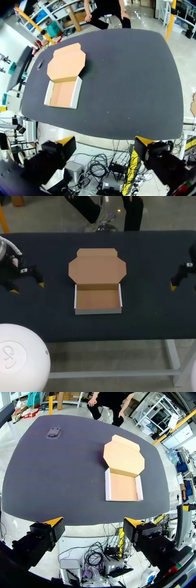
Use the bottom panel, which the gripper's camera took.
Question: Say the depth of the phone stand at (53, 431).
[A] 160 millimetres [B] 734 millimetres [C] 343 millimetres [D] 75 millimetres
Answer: [C] 343 millimetres

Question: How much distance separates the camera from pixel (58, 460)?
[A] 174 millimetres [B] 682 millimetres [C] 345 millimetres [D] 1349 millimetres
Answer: [C] 345 millimetres

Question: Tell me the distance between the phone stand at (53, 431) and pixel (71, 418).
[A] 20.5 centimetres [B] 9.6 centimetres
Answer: [A] 20.5 centimetres

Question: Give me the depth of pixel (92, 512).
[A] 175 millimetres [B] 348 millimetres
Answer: [B] 348 millimetres

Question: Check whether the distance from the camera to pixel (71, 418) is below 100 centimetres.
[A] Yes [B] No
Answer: [A] Yes

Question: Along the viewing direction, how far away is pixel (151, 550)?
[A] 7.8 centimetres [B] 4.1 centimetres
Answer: [B] 4.1 centimetres

